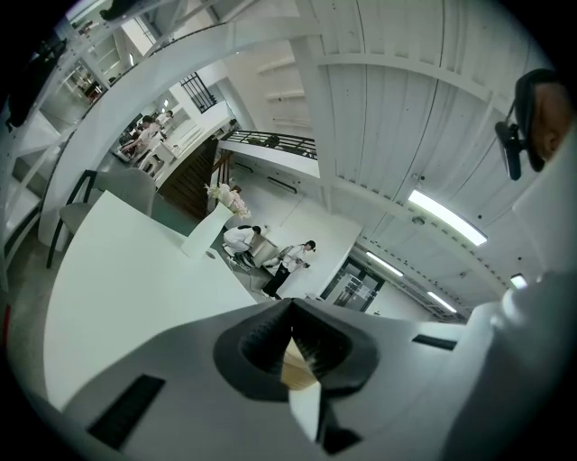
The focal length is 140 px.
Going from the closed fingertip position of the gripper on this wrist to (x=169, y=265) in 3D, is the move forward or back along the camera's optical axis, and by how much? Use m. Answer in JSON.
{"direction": "forward", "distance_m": 0.200}

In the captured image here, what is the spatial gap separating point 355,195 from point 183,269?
270.6cm

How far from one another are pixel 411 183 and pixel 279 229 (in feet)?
9.88

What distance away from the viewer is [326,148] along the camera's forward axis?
1.90 metres

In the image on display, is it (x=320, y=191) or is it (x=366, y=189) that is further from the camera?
(x=320, y=191)

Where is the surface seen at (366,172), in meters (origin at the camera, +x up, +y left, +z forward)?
(0.982, -1.278, 1.933)

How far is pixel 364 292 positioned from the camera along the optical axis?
445.2 cm

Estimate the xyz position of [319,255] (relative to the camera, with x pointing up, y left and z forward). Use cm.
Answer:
(-54.4, -76.2, 319.2)

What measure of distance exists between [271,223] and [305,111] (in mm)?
4627

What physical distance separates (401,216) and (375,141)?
1.27 metres

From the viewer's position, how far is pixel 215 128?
2.02m

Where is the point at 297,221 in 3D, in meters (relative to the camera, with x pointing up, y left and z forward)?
(0.315, -0.251, 3.668)

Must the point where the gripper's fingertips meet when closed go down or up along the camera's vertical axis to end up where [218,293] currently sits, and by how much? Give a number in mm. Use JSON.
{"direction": "down", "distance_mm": 145}

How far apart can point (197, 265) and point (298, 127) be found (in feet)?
22.40

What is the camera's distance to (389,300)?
153.05 inches

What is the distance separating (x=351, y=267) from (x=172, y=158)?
19.861 feet

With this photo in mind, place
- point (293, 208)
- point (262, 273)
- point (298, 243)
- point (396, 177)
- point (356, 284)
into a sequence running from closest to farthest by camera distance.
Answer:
point (396, 177) → point (262, 273) → point (298, 243) → point (293, 208) → point (356, 284)

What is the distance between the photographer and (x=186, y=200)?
8.618 feet

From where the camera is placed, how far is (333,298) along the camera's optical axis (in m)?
1.94

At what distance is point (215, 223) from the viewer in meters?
0.47

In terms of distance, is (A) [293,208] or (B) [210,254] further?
(A) [293,208]

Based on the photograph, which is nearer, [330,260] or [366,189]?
[366,189]

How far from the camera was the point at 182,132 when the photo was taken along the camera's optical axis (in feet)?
8.58

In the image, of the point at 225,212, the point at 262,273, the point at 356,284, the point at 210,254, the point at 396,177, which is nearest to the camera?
the point at 225,212

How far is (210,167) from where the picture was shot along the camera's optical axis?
380.1cm

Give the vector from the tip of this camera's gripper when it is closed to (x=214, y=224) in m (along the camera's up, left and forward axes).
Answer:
(0.083, 0.282, 0.361)

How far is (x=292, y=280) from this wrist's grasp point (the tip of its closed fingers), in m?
3.17
